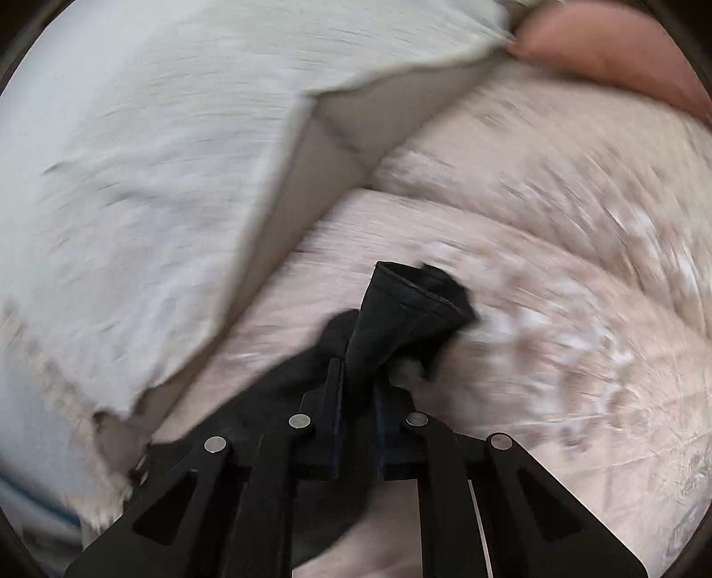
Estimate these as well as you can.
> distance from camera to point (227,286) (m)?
About 0.360 m.
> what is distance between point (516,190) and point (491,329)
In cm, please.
About 19.2 cm.
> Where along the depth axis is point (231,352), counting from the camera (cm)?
About 40.3 cm.
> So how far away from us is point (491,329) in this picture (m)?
About 0.207 m.
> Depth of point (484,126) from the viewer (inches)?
About 15.1 in.
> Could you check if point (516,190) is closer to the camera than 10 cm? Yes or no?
No.
